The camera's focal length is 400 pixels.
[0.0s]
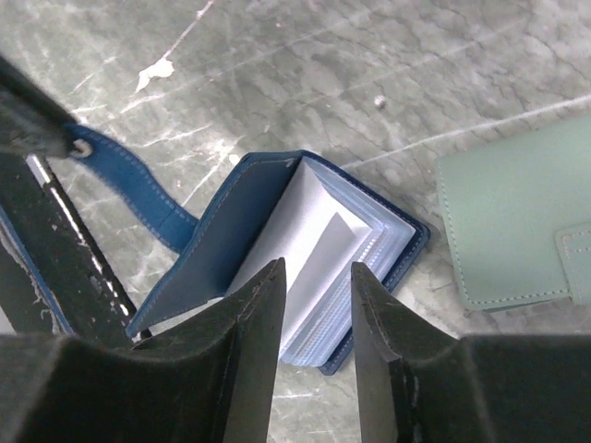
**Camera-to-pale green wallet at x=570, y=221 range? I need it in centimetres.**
Around 15.2 centimetres

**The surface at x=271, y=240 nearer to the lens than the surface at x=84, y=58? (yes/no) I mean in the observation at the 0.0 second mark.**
Yes

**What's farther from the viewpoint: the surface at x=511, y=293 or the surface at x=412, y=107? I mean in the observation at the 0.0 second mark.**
The surface at x=412, y=107

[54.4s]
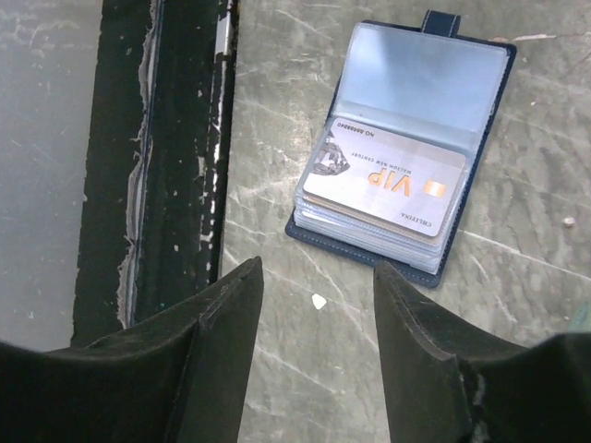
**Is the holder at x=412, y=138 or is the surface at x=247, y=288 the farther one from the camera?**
The holder at x=412, y=138

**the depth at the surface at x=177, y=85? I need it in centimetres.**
Around 32.0 centimetres

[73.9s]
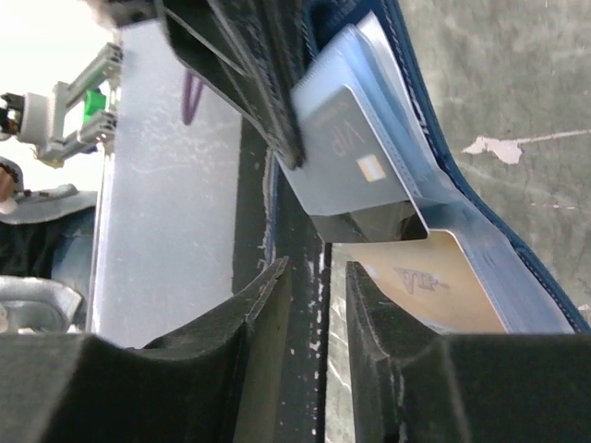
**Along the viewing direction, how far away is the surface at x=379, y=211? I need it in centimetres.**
Around 14.2 centimetres

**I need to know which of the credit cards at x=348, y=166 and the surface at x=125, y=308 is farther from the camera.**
The surface at x=125, y=308

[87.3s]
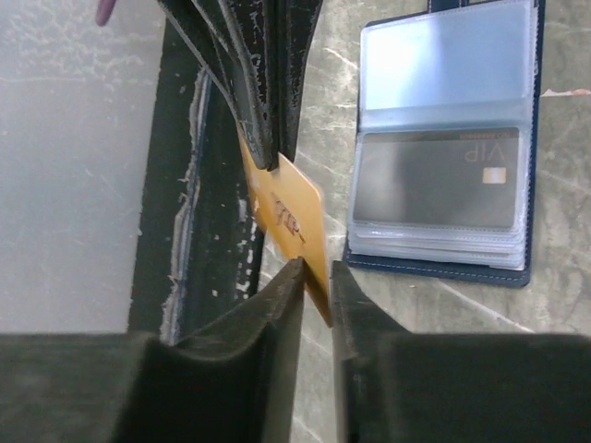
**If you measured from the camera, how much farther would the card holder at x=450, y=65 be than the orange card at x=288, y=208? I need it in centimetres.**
Around 6.8 centimetres

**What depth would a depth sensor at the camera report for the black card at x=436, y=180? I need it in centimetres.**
Around 21.0 centimetres

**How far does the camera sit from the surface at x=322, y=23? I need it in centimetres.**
Around 27.7 centimetres

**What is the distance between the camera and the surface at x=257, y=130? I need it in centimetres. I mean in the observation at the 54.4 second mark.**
Around 29.4 centimetres

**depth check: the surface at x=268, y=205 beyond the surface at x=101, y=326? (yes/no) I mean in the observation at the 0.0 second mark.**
No

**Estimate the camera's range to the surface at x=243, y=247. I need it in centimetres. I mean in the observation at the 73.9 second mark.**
Around 37.7 centimetres

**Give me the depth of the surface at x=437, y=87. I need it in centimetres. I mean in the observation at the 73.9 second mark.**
Around 24.3 centimetres

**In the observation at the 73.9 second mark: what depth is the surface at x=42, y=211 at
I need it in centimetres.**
Around 101.3 centimetres

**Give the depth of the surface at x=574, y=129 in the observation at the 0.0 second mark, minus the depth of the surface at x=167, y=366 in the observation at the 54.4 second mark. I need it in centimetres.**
8.9 centimetres

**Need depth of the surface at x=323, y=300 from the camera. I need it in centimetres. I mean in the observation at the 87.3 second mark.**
Around 13.6 centimetres

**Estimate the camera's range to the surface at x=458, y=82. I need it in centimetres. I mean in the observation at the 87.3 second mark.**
Around 21.0 centimetres

